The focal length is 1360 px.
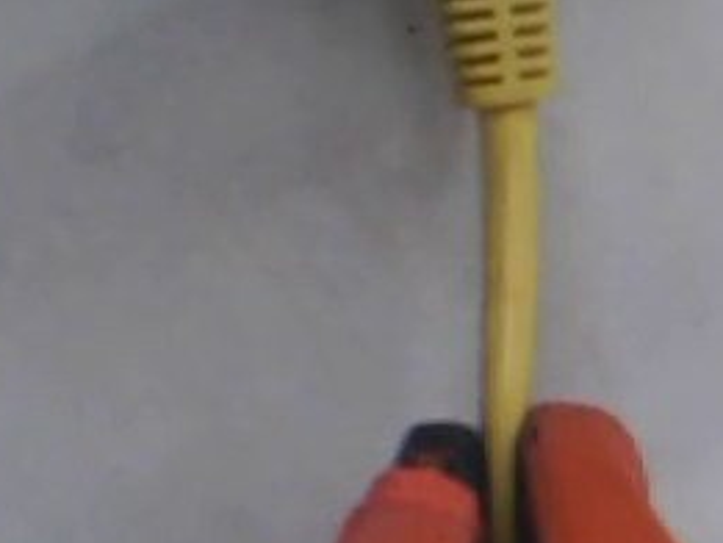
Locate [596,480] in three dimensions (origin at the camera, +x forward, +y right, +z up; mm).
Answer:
(103, 18, -16)

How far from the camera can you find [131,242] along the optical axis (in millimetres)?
137

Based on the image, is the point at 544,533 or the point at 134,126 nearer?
the point at 544,533

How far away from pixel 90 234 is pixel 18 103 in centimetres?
1.4

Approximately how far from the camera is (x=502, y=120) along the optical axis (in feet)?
0.361

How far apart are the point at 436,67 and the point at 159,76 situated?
0.027 metres

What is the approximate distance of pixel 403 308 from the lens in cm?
14.3

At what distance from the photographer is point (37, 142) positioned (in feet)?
0.439

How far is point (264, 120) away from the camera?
0.137 m

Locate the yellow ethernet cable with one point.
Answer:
[513,259]

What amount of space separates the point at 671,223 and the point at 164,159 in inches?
2.11

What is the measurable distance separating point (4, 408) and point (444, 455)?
0.051 m

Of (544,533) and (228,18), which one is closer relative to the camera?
(544,533)

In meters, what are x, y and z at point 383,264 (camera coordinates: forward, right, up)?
(0.141, 0.002, 0.001)

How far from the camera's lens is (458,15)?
105 millimetres

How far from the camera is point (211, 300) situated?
5.50 inches

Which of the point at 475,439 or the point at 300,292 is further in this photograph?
the point at 300,292

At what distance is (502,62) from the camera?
106 millimetres
